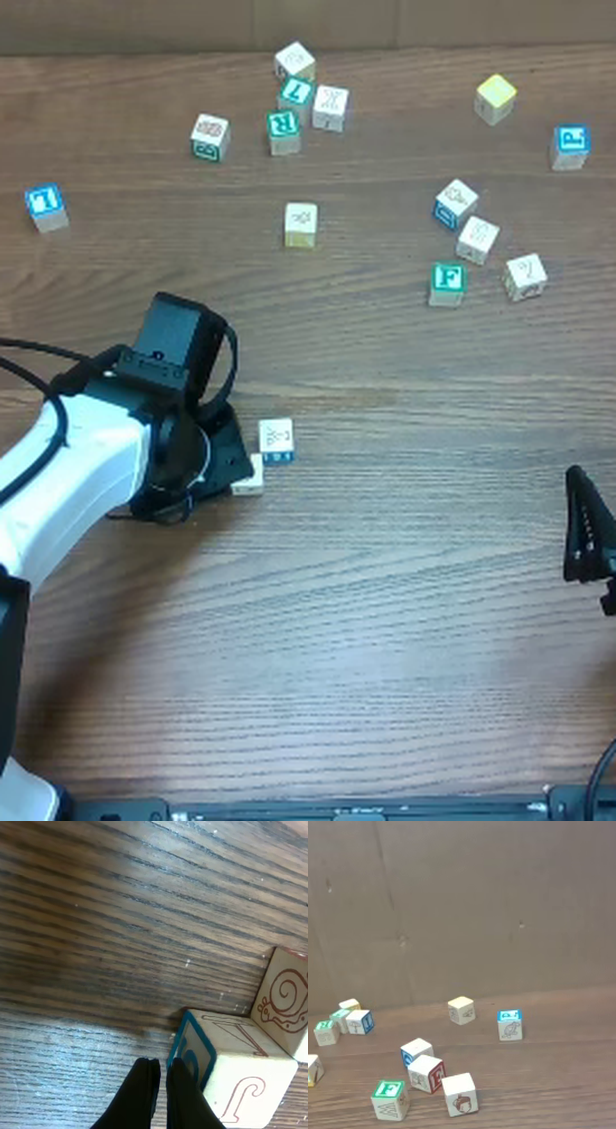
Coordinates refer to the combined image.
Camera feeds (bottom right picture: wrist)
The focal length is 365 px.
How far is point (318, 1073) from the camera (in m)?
0.491
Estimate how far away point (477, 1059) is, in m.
0.460
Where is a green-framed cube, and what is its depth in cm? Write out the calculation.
Position in the image: (387, 1100)
Opposite edges: (390, 1080), (390, 1120)
Size in pixels = 1120 - 1080 = 40 px
True size ≈ 4.3 cm
Distance = focal length * true size / size in pixels = 365 * 4.3 / 40 = 39.2 cm
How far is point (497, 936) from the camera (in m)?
0.578
